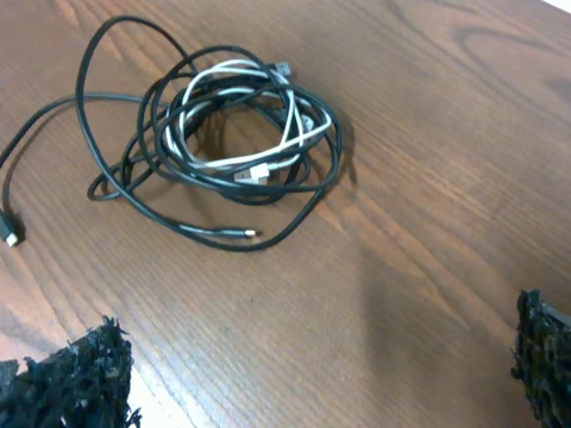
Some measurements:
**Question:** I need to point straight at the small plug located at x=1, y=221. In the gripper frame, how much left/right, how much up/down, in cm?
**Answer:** 23.0 cm to the left, 5.2 cm down

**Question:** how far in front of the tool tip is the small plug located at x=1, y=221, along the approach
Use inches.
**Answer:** ~7.1 in

